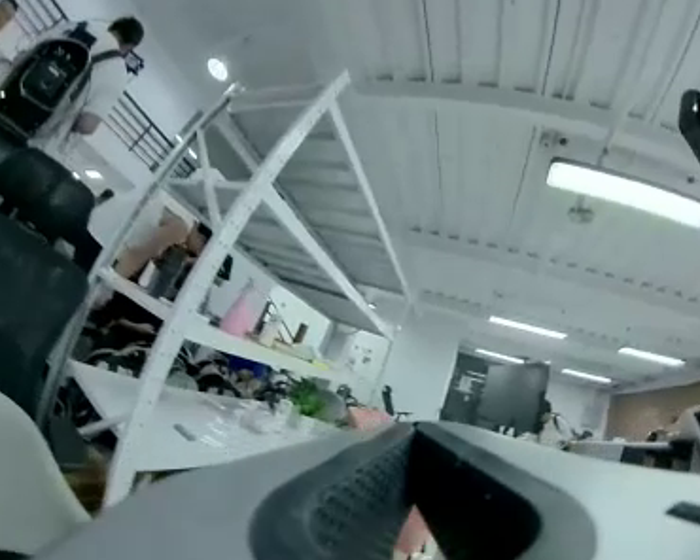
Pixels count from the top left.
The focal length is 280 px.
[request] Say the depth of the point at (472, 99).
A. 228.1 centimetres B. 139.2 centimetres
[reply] B.
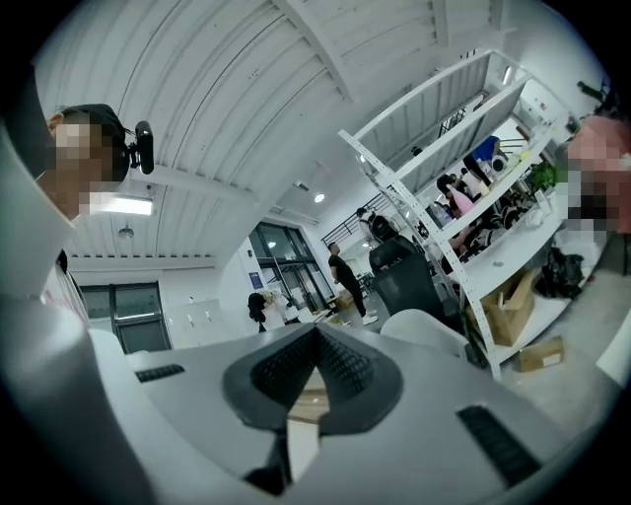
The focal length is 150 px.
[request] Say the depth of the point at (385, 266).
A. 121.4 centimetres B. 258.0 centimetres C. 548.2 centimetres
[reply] A.
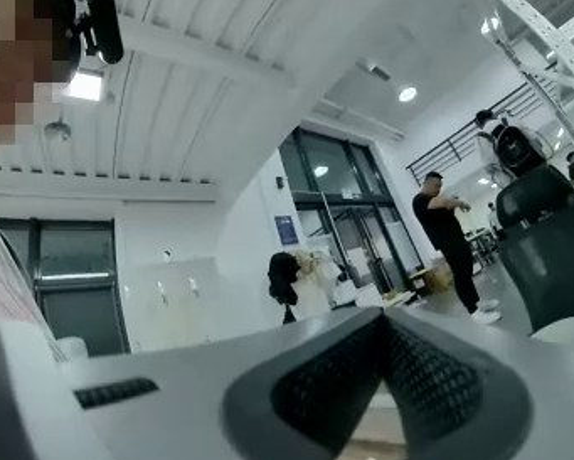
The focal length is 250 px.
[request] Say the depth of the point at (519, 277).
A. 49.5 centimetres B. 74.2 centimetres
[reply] B.
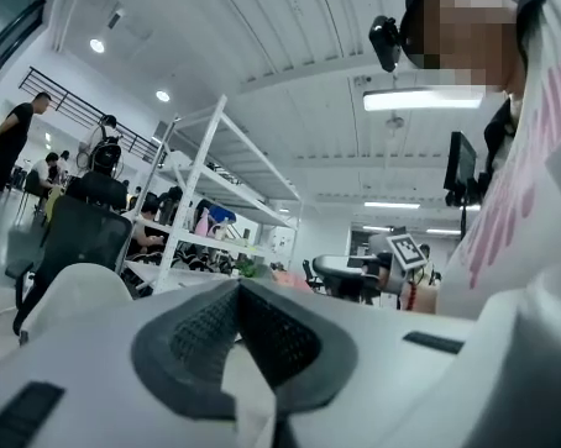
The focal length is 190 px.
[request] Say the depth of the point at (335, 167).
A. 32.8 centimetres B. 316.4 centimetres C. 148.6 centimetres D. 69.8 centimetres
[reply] B.
